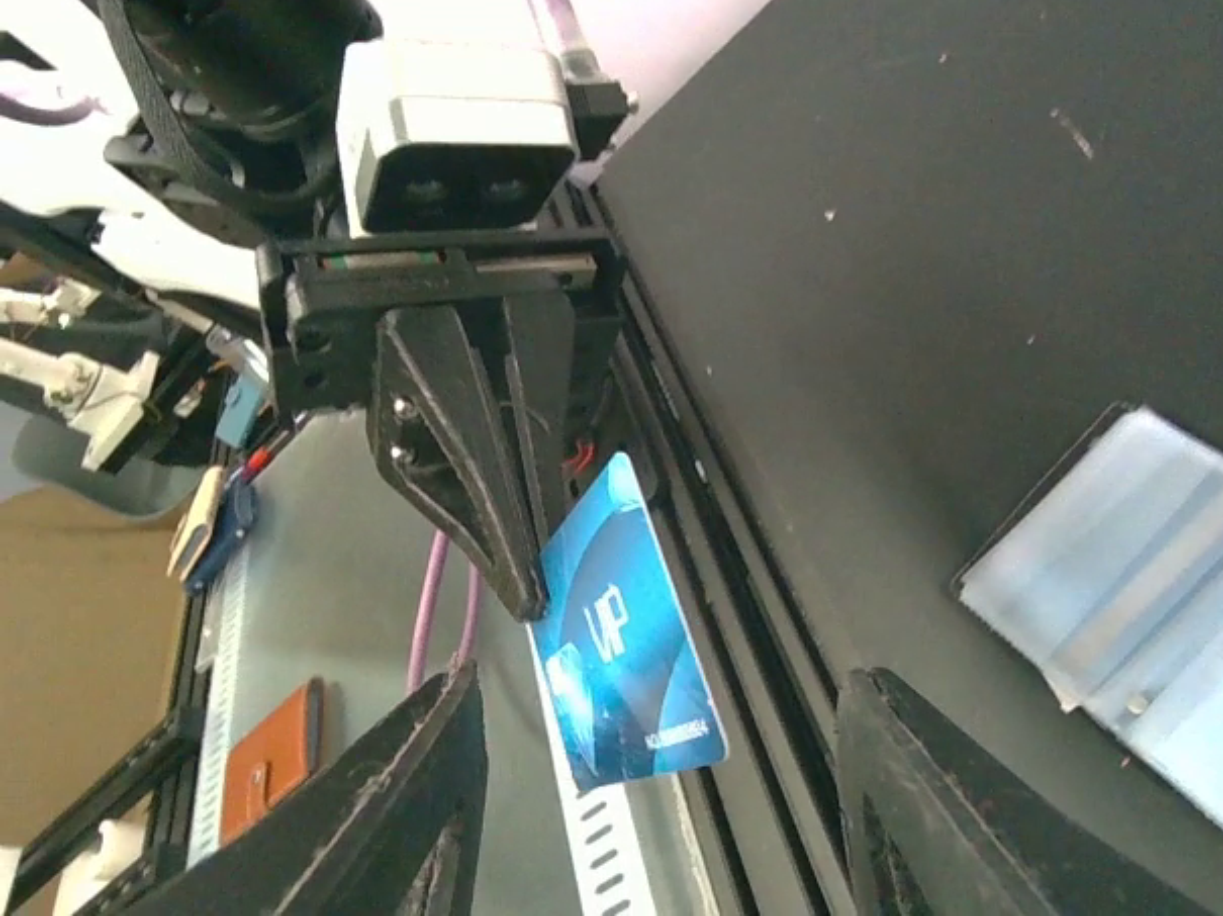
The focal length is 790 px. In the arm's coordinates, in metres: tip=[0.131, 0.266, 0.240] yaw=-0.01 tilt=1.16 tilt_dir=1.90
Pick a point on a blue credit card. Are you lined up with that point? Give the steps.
Blue credit card: pixel (635, 712)
Spot straight below the gripper: (1110, 871)
Gap right in the image: about -0.037 m
Gap up in the image: about 0.015 m
Image right, in the arm's axes = (cos(yaw), sin(yaw)) = (cos(-0.01), sin(-0.01)) = (1.000, -0.010)
Image up, in the arm's axes = (-sin(yaw), cos(yaw)) = (0.010, 1.000)
Move = gap right * image right + gap up * image up = -0.037 * (1.000, -0.010) + 0.015 * (0.010, 1.000) = (-0.037, 0.015) m
Target = tip + move = (0.131, 0.266) + (-0.037, 0.015) = (0.094, 0.281) m
Length of the move = sqrt((-0.037)^2 + 0.015^2) = 0.040 m
Lined up (within 0.02 m)? 0.040 >= 0.02, so no
